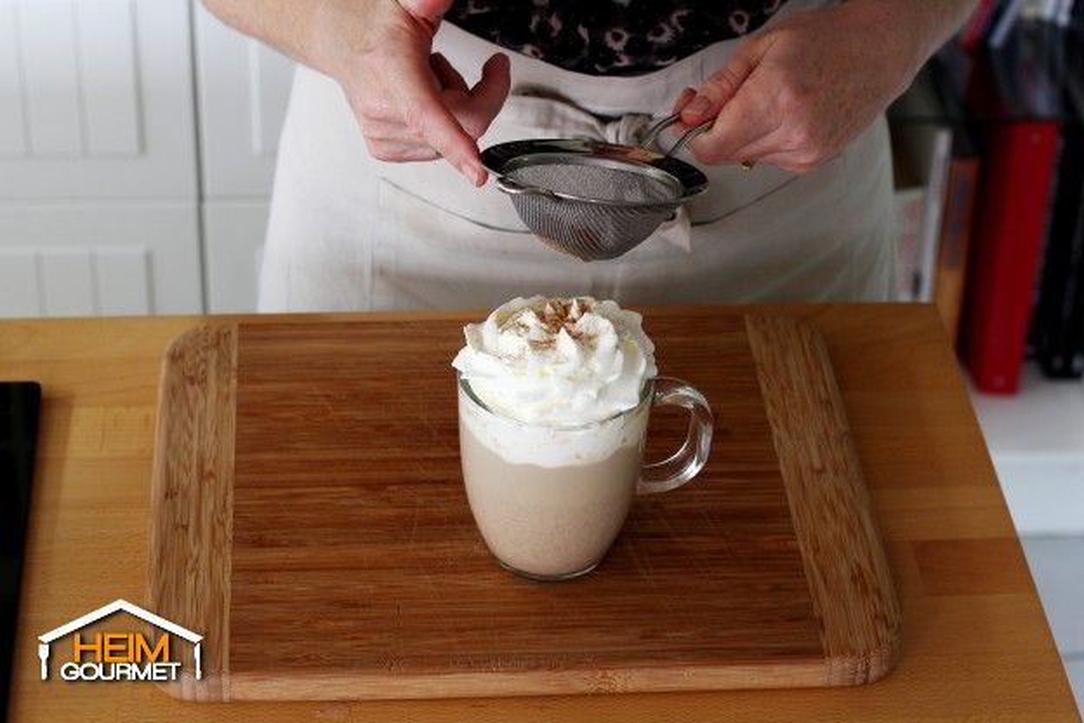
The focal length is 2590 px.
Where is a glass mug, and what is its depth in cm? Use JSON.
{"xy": [568, 478], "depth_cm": 116.2}
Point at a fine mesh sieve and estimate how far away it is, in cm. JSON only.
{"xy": [594, 190], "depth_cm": 128.3}
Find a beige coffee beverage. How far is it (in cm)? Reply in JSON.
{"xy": [561, 430], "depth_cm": 113.8}
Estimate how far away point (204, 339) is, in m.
1.34
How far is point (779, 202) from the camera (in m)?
1.47
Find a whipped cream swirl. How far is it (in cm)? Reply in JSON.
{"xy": [558, 360], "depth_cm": 113.8}
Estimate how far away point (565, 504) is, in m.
1.17
